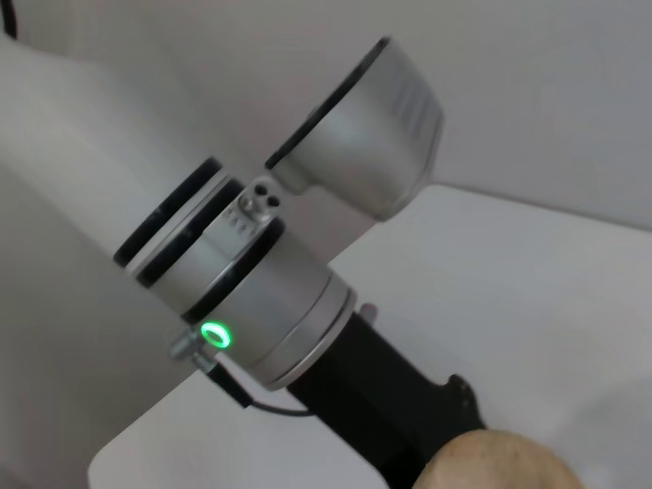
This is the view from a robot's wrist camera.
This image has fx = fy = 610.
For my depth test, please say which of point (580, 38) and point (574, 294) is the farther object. point (574, 294)
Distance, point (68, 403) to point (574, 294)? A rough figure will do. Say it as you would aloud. one hundred one centimetres
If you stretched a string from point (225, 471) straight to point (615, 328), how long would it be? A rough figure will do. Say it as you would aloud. thirty-eight centimetres
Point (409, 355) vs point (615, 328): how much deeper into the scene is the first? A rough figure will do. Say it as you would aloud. eleven centimetres
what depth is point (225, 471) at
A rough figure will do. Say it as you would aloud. sixty-one centimetres
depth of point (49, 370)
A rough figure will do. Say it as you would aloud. one hundred seventeen centimetres
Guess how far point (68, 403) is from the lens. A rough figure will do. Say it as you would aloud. one hundred twenty-one centimetres
